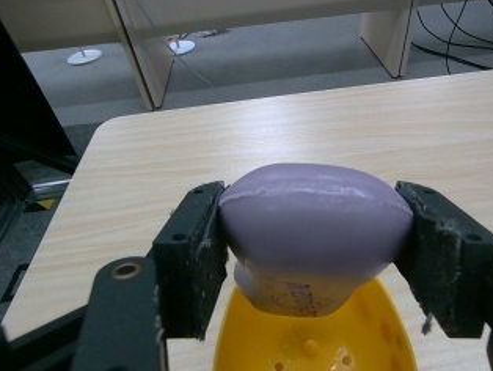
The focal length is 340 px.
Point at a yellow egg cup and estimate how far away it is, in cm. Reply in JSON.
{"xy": [355, 338], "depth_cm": 15.9}
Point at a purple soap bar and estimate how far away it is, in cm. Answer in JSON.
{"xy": [316, 219], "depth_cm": 7.8}
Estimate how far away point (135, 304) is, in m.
0.058
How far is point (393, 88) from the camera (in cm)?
38.6
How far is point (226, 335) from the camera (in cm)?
14.3
